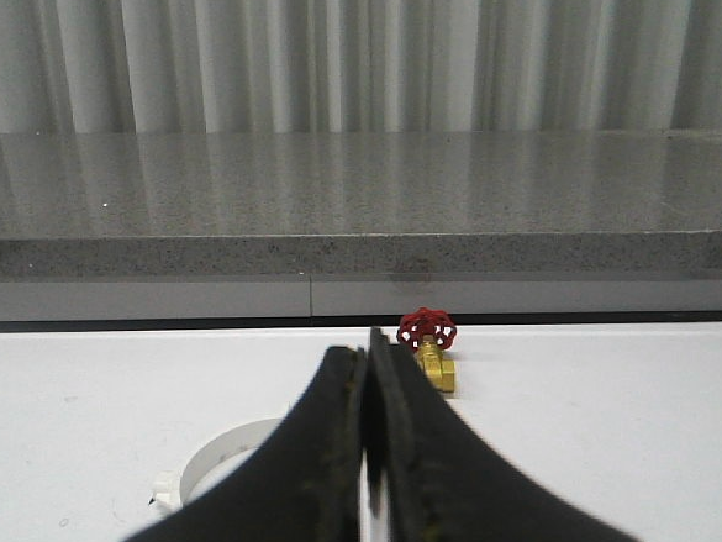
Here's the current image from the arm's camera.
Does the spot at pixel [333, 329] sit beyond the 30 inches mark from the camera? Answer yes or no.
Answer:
No
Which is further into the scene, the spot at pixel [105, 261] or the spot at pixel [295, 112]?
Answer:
spot at pixel [295, 112]
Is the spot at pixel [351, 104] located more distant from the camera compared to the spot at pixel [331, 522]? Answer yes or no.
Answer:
Yes
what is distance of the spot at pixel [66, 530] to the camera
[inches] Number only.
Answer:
14.6
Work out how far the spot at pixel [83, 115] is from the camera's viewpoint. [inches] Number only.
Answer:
42.0
